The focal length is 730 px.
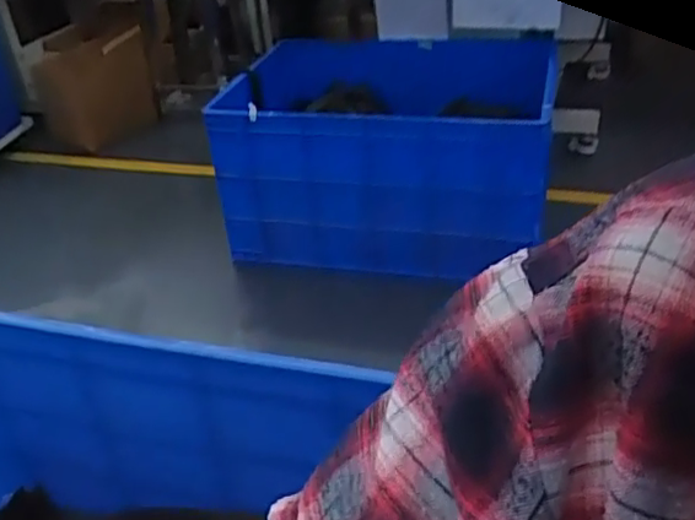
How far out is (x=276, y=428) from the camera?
1.017 metres

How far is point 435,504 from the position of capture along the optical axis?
22.8cm

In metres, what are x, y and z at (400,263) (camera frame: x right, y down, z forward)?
(0.132, 0.008, 1.811)

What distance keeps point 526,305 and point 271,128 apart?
1.518 metres

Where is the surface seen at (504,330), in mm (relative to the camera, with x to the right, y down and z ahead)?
(47, 21, 219)

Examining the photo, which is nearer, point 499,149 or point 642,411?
point 642,411

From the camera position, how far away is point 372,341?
1833 millimetres

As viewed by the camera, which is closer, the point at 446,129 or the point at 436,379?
the point at 436,379

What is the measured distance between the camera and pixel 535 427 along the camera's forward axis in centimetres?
20.0

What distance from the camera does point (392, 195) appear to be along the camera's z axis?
5.511 ft

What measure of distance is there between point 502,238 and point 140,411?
1.017 meters

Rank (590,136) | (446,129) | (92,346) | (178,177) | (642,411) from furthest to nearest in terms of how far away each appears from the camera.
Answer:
1. (178,177)
2. (590,136)
3. (446,129)
4. (92,346)
5. (642,411)

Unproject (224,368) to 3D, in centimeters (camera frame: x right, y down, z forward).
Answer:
(-16.6, 14.6, 98.3)

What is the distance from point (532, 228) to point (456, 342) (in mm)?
1601

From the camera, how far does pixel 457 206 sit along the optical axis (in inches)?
67.22

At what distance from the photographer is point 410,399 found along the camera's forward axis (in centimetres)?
24.2

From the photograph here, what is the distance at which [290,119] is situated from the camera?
65.97 inches

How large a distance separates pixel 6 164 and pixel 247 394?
73.54 inches

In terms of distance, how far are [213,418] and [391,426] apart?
0.813m

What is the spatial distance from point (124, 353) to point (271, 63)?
3.310 ft

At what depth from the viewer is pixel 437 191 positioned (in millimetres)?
1676

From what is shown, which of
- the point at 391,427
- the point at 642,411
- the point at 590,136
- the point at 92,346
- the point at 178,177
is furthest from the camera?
the point at 178,177

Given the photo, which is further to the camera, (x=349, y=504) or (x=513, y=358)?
(x=349, y=504)
